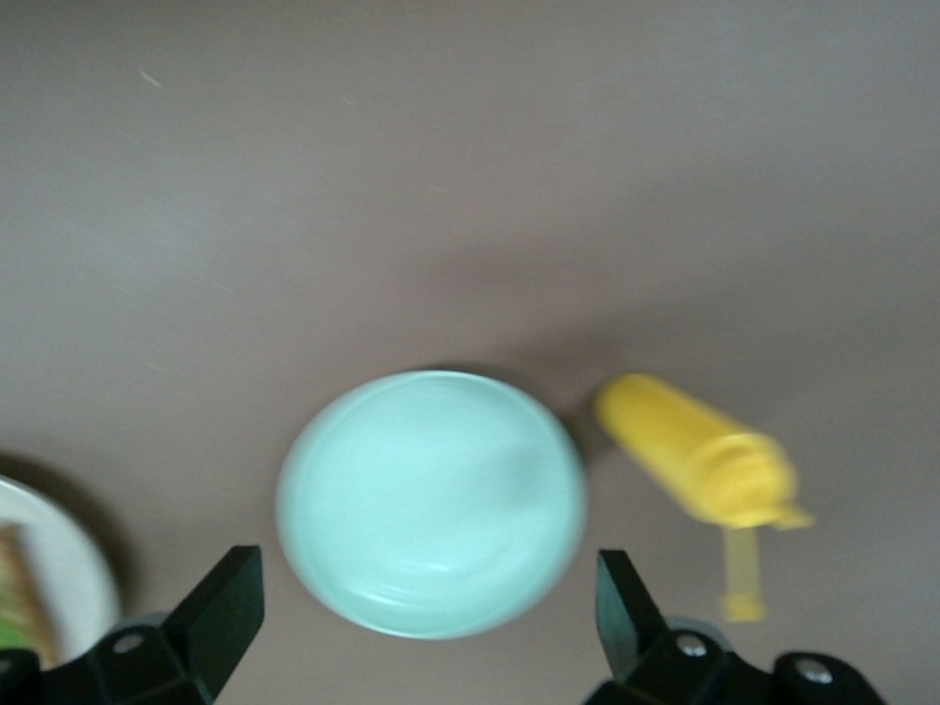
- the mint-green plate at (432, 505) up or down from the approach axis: down
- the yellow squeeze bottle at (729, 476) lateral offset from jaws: 13.2 centimetres right
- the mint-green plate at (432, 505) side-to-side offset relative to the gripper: 1.6 centimetres left
